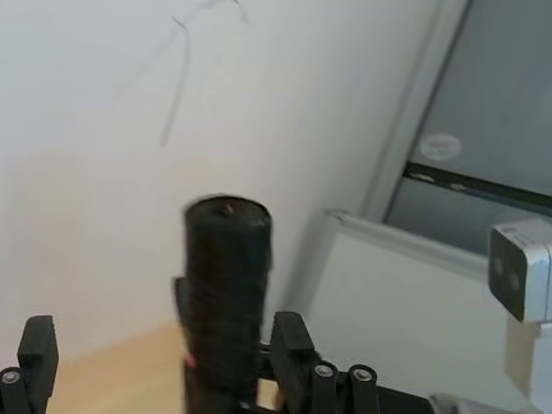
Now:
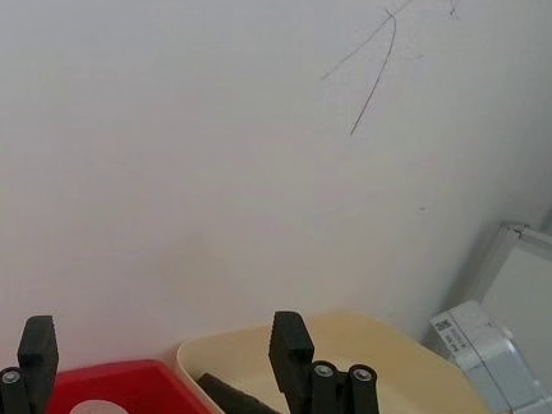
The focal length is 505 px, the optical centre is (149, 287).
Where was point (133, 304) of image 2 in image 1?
out of view
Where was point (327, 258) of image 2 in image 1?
[161, 270]
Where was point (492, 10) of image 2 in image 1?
[282, 17]
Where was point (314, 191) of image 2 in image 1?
[133, 205]
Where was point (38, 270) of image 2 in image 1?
out of view
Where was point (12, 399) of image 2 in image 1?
on the gripper
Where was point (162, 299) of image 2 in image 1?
out of view
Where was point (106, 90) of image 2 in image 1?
out of view
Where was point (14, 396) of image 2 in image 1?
on the gripper
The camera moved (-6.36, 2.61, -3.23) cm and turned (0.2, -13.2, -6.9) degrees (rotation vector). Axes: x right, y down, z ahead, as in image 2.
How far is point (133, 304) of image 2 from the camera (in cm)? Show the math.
In image 1: out of view, so can't triangulate
Estimated depth ≈ 45.1 cm
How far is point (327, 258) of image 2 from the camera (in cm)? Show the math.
In image 1: (161, 270)
Lens distortion: small
With the camera's turn undone = (161, 270) rotated by (-0.2, 13.2, 6.9) degrees = (282, 280)
Disparity in x = 282 − 327 = -45 px
Pixels from centre = 282 − 149 = 133 px
Depth = (focal length × move right − pixels from centre × move ahead) / disparity = (505 × (-6.36) − 133 × (-3.23)) / (-45) = (-3211.8 − (-429.59)) / (-45) = -2782.21 / (-45) = 61.8 cm
